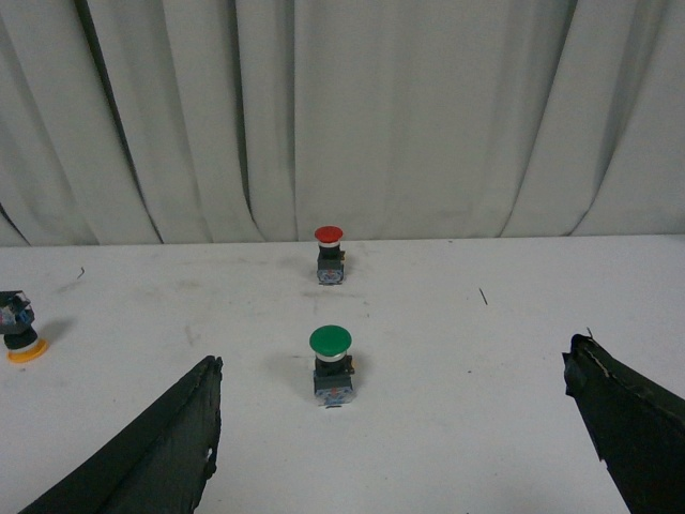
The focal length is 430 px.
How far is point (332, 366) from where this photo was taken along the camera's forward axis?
390 mm

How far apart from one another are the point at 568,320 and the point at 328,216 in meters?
0.369

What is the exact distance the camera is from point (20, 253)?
2.321 ft

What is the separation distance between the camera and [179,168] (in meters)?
0.626

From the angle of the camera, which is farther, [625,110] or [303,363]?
[625,110]

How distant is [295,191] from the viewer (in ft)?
2.114

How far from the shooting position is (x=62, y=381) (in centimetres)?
45.8

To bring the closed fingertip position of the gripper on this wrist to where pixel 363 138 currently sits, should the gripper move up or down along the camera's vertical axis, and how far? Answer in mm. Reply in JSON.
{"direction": "up", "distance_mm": 196}

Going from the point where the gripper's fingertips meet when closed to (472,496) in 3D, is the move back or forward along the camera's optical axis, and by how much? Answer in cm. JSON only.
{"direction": "forward", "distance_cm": 23.9}

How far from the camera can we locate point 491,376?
1.471ft

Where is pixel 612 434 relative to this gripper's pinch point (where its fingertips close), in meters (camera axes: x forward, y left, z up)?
(-0.015, -0.047, -0.012)

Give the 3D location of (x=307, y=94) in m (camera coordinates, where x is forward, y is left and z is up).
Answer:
(0.558, 0.047, 0.220)

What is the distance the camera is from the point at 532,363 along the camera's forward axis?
0.463m

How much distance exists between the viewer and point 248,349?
1.619 ft

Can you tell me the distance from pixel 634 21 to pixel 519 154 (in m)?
0.197

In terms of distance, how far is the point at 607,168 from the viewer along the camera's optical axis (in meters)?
0.627

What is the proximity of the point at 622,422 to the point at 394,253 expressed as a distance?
1.943 ft

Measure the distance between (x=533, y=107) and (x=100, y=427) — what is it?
641mm

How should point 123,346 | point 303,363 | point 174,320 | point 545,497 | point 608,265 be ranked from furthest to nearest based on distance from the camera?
point 608,265
point 174,320
point 123,346
point 303,363
point 545,497

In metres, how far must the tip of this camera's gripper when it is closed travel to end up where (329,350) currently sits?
0.285

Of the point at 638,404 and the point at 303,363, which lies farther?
the point at 303,363

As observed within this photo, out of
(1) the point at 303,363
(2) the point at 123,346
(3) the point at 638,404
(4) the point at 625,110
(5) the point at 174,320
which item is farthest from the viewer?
(4) the point at 625,110

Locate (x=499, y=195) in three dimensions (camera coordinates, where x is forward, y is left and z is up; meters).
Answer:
(0.652, -0.239, 0.103)

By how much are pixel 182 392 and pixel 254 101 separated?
21.32 inches

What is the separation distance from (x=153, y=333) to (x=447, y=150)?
0.465 m

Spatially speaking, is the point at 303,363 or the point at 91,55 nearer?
the point at 303,363

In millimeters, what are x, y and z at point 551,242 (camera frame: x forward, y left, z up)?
(693, -340, 32)
